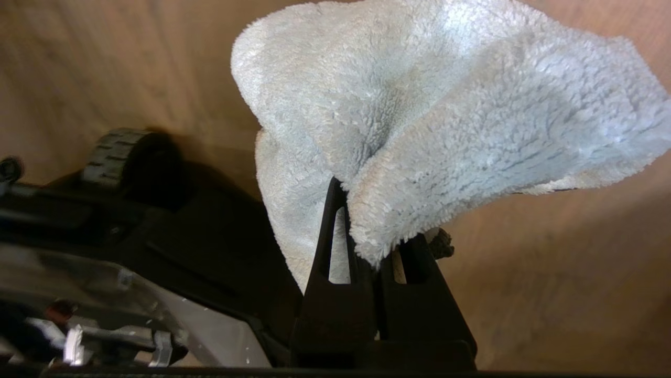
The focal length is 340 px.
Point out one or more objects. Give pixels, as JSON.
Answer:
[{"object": "cloth", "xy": [445, 115]}]

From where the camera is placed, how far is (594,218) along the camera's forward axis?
492 mm

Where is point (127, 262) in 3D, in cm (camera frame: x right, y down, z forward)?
(-19.4, 6.7, 30.6)

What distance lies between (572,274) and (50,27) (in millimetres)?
852

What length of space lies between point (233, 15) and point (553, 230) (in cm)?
54.5

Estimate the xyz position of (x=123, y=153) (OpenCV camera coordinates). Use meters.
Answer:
(-0.265, -0.045, 0.412)

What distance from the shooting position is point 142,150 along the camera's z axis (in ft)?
1.431

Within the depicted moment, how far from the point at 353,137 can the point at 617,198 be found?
1.745ft

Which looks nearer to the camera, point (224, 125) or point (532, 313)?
point (224, 125)

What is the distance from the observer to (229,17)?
0.384m

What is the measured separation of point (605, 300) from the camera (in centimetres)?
59.0

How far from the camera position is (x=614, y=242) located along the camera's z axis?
0.511 meters

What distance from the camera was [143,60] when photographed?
0.431 meters

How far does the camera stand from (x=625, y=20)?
0.334m

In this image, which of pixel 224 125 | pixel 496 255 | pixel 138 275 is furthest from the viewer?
pixel 496 255

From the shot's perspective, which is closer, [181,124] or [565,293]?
[181,124]

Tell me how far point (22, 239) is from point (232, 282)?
19.7cm

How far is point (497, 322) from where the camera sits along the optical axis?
2.236ft
